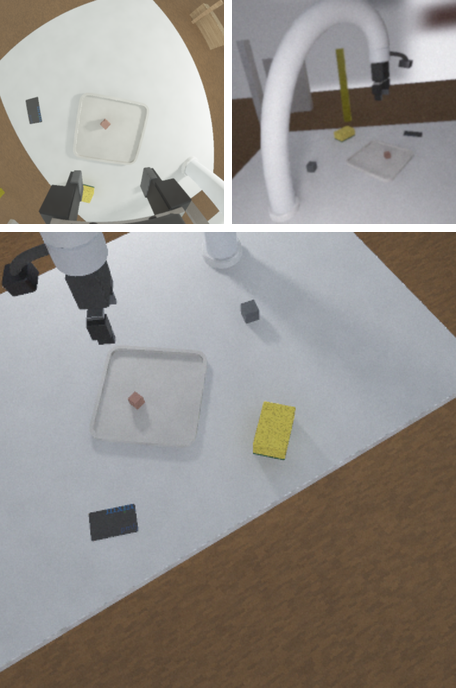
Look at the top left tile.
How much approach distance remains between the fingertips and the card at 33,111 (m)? 0.260 m along the approach axis.
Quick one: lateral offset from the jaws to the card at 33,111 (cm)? From here, 23.5 cm to the left.
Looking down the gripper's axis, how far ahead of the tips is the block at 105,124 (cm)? Around 23.2 cm forward.
